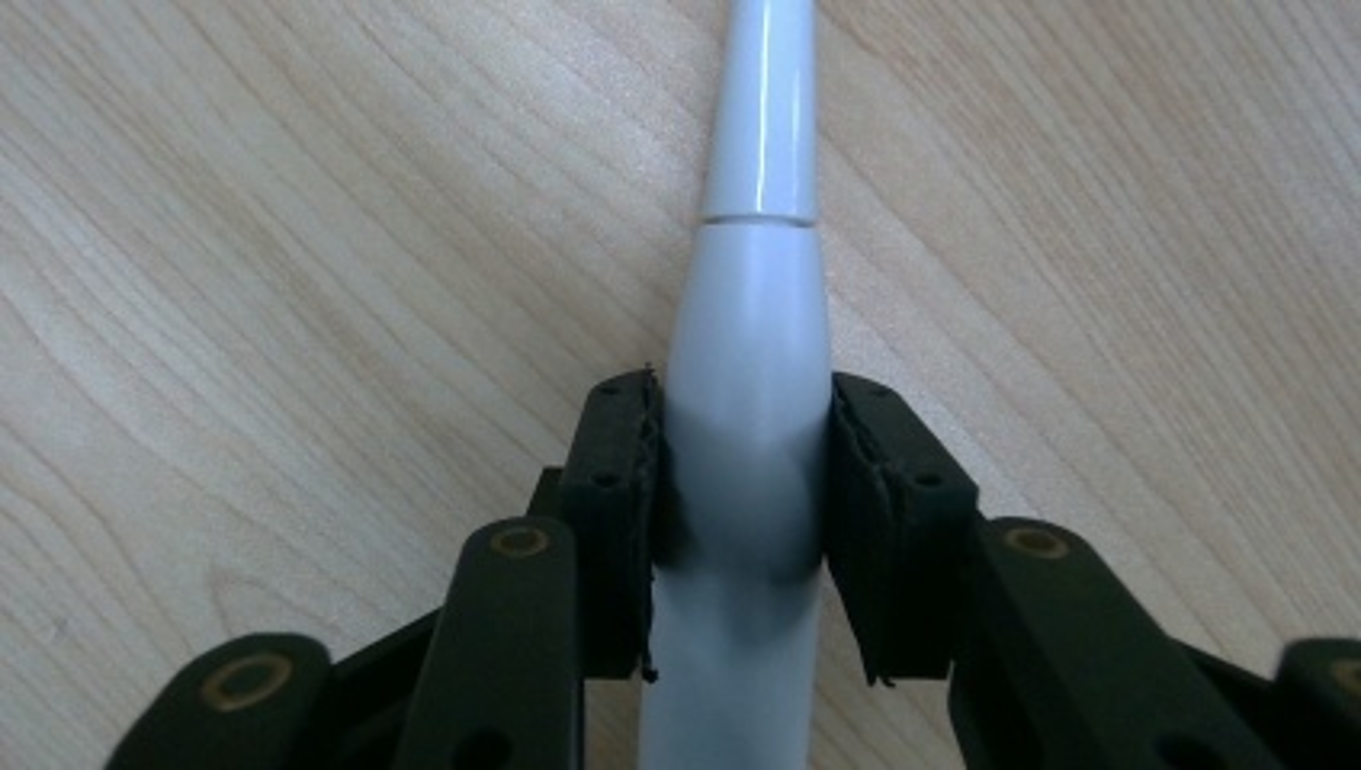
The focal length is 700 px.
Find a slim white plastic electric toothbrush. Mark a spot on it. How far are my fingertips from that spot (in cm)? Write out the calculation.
Where the fingertips would meet: at (734, 425), depth ~ 11.2 cm
Slim white plastic electric toothbrush: at (749, 367), depth ~ 8.2 cm
Forward = object depth - fingertip depth = 8.2 - 11.2 = -3.0 cm
Right of the fingertips ~ -0.1 cm
Down from the fingertips ~ -0.9 cm
Total distance = sqrt(forward**2 + right**2 + down**2) = sqrt((-3.0)**2 + (-0.1)**2 + (-0.9)**2) = 3.1 cm
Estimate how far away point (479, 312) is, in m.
0.106
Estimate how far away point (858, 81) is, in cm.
10.5
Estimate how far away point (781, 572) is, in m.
0.084
